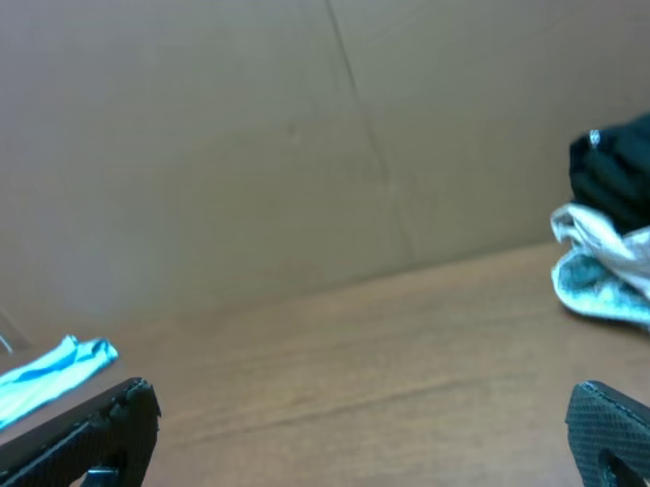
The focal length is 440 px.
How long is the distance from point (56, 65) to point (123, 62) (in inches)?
4.13

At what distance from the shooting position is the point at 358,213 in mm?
634

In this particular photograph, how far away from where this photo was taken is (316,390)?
46.5 centimetres

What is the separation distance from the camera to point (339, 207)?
25.09 inches

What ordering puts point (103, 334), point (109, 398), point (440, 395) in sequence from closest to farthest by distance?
point (109, 398)
point (440, 395)
point (103, 334)

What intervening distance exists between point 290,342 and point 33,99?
519 mm

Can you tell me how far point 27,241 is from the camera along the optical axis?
805 mm

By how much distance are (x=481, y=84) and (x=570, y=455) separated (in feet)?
1.36

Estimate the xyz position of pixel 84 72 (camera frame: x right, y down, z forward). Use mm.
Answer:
(-332, -238, 634)

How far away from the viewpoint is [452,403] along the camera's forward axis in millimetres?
374

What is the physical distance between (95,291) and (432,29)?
71.1cm

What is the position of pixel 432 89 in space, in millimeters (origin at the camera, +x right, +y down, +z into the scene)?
(135, -192, 537)

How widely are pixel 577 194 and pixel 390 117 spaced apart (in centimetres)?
24.5

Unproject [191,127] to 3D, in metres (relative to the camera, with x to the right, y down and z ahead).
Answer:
(-0.186, -0.163, 0.635)

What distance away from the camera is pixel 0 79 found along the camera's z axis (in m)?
0.67

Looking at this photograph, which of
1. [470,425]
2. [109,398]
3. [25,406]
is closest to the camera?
[109,398]

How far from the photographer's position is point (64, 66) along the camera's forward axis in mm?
638

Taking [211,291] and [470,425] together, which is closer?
[470,425]

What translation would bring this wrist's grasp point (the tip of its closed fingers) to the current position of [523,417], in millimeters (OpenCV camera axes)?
(148, 102, 238)

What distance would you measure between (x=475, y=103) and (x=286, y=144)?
0.841 feet

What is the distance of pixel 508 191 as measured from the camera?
0.57 m

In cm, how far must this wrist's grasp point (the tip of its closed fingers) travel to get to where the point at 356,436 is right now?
31.7

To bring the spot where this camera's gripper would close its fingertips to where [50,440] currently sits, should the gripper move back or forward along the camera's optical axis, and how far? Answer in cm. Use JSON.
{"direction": "back", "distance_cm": 2.6}

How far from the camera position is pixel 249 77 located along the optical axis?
1.918 ft

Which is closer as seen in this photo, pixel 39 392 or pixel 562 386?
pixel 562 386

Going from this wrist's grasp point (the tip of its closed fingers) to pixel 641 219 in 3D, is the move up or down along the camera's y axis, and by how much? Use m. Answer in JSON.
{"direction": "up", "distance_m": 0.054}

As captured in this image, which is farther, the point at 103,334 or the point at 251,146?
the point at 103,334
